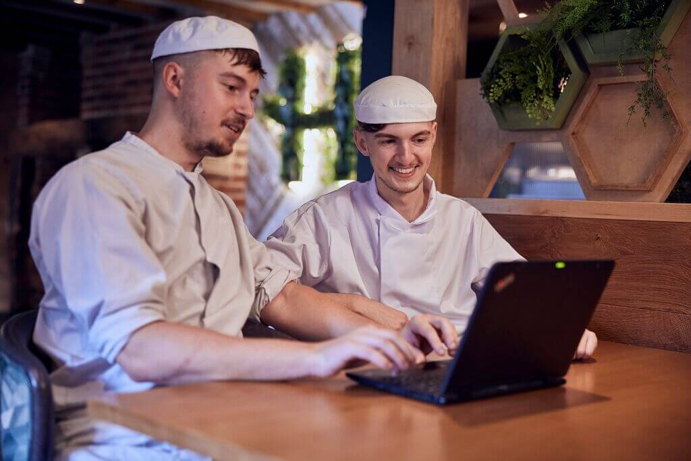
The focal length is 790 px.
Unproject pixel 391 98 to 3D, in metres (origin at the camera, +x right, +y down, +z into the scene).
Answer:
(0.13, -0.37, 2.20)

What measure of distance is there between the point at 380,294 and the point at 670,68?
995 millimetres

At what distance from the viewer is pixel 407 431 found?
1056 millimetres

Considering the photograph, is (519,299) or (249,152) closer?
(519,299)

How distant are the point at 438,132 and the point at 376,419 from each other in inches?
66.8

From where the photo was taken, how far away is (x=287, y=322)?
182 centimetres

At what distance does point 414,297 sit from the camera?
223 cm

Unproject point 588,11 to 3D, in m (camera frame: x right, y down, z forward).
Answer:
(0.67, -0.60, 2.18)

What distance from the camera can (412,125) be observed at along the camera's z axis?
2.22 meters

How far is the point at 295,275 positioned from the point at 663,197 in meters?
1.02

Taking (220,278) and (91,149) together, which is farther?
(91,149)

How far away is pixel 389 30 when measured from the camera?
282 centimetres

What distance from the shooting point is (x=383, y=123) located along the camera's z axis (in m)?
2.22

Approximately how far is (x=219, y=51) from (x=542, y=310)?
2.64ft

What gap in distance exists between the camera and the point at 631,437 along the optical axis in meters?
1.11

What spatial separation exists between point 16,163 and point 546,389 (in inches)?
264

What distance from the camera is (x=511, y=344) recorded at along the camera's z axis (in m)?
1.22

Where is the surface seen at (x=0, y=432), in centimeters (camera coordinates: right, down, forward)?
(-61, 36, 141)

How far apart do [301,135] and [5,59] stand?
3.81 m

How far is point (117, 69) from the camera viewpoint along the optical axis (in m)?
6.45

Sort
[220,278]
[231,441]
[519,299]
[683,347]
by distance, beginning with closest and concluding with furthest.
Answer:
1. [231,441]
2. [519,299]
3. [220,278]
4. [683,347]

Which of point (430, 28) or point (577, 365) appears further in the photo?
point (430, 28)

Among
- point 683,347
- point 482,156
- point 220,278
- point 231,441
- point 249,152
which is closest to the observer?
point 231,441
